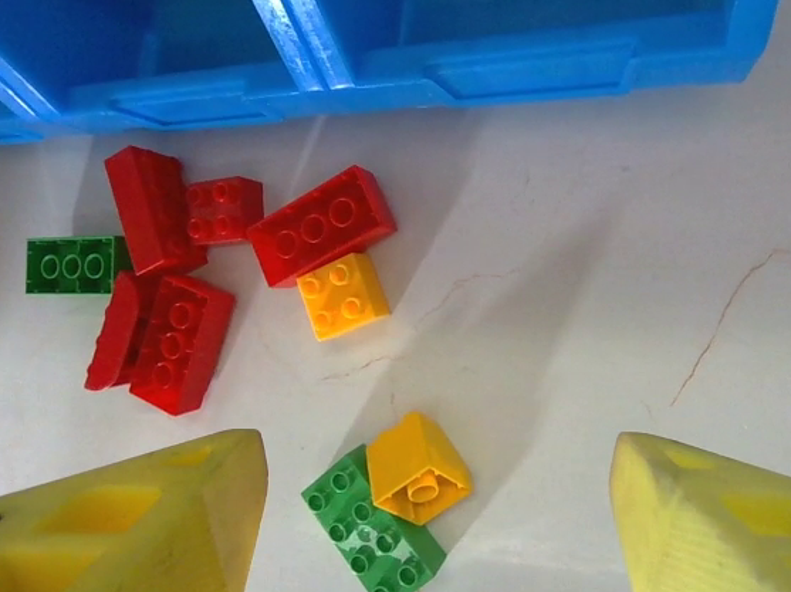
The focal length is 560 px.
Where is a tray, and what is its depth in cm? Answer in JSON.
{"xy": [534, 66], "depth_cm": 19.9}
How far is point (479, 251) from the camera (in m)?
0.253
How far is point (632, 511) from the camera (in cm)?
8.6
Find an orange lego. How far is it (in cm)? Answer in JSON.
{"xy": [418, 469], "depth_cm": 22.7}
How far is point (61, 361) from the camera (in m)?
0.327
